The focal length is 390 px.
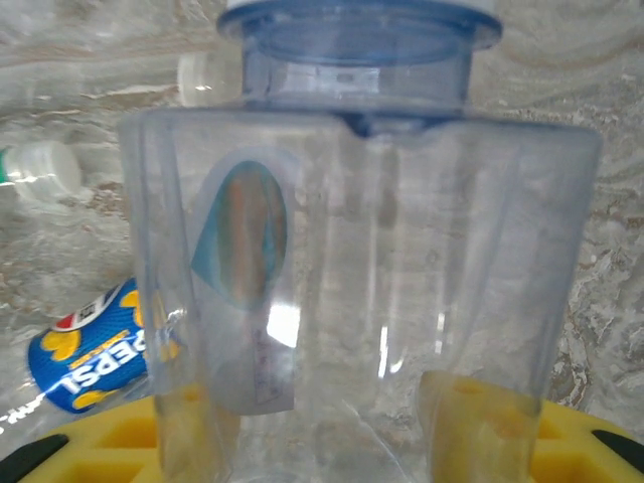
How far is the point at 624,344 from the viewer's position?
11.14 inches

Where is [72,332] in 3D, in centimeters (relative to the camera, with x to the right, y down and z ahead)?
(-14.3, 5.2, 22.3)

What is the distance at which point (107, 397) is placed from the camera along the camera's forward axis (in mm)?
248

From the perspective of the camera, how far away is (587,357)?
28.1 cm

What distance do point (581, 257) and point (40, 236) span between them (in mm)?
406

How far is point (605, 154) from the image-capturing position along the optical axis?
0.308m

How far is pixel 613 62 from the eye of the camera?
32.2 cm

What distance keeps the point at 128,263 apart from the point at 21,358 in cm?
9.8

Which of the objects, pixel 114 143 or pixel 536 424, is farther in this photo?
pixel 114 143

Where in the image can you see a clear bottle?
(352,262)

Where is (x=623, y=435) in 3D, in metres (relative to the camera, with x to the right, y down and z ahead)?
(0.047, 0.030, 0.061)

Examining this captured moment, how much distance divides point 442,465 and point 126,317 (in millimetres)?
200

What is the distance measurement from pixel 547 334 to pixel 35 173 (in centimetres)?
36.9

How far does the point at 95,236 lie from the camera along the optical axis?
29.1 cm

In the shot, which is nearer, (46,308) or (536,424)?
(536,424)

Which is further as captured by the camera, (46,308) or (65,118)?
(65,118)

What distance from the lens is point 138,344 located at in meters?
0.225

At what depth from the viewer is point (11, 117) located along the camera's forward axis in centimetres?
30.6
